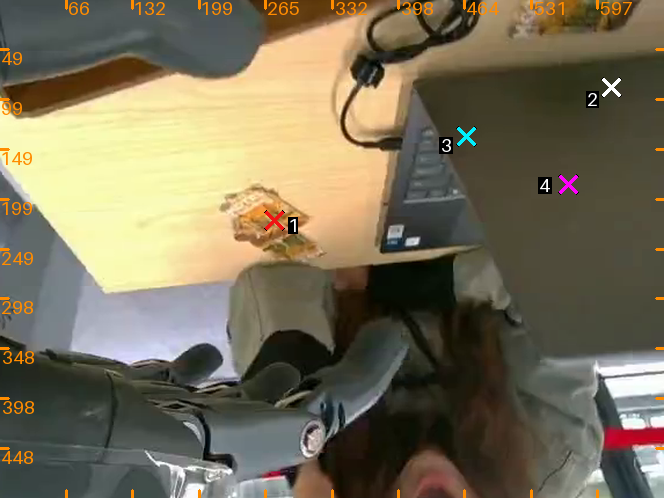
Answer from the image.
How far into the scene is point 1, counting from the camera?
Close to 552 mm.
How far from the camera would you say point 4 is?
That's 315 mm.
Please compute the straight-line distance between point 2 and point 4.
About 130 mm.
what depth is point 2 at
Somewhere near 394 mm.
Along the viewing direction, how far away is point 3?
It's roughly 353 mm from the lens.
